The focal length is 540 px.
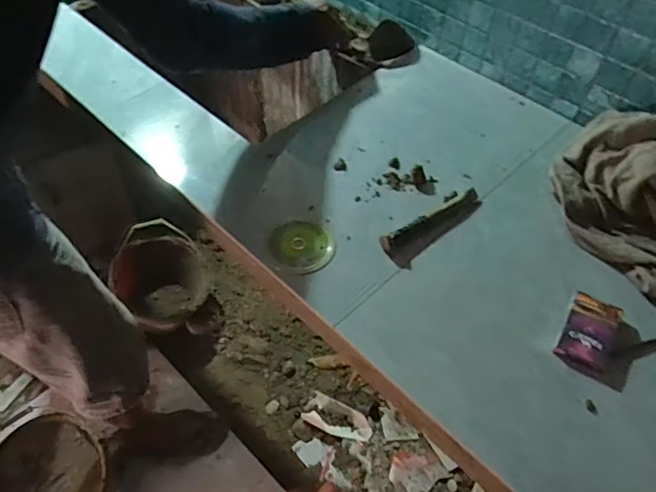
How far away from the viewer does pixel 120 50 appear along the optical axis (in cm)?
109.2

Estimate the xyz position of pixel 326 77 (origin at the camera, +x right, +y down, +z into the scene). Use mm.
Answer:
(-5, -442, 1428)

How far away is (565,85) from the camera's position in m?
0.960

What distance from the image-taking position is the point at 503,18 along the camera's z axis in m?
0.972

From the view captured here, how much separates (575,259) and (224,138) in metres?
0.587

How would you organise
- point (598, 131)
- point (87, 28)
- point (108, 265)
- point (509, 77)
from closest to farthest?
point (598, 131)
point (509, 77)
point (87, 28)
point (108, 265)

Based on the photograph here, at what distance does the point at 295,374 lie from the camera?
1.567 meters

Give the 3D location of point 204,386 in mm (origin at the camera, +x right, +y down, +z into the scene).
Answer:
(-352, 400, 1536)

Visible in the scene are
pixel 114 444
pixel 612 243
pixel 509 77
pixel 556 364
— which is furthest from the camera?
pixel 114 444

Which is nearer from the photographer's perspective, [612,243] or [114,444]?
[612,243]

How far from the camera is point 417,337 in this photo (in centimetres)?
71.5

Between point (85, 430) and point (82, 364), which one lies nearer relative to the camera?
point (82, 364)

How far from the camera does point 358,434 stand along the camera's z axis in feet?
4.793

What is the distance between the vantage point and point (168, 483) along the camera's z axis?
1351 millimetres

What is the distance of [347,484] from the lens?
1.396m

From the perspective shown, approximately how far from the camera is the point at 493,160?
0.905m

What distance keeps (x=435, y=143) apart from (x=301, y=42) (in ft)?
1.156

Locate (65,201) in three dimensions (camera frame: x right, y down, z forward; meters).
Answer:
(-0.668, -0.113, 1.353)

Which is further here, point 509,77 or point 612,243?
point 509,77

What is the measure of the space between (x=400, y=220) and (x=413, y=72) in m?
0.378

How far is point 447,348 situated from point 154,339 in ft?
3.553

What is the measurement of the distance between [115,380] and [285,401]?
61.1 cm

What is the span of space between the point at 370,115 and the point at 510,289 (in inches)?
15.82
